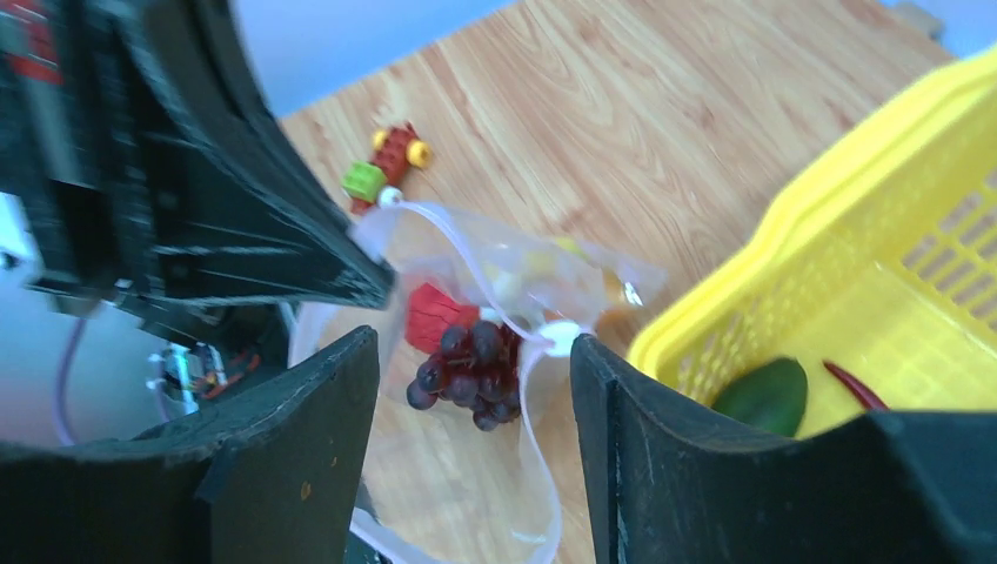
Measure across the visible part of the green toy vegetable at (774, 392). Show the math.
Real span: about 5.1 cm
Edges: (736, 379), (806, 404)
Span in the image = sqrt((806 - 736)^2 + (404 - 379)^2) = 74 px
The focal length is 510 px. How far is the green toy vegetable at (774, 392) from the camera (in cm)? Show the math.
Distance = focal length * real span / span in the image = 510 * 5.1 / 74 = 35.1 cm
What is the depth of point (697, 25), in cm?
57.8
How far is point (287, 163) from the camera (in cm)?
16.9
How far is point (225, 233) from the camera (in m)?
0.170
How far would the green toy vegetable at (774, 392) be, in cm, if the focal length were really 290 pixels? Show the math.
Distance = focal length * real span / span in the image = 290 * 5.1 / 74 = 20.0 cm
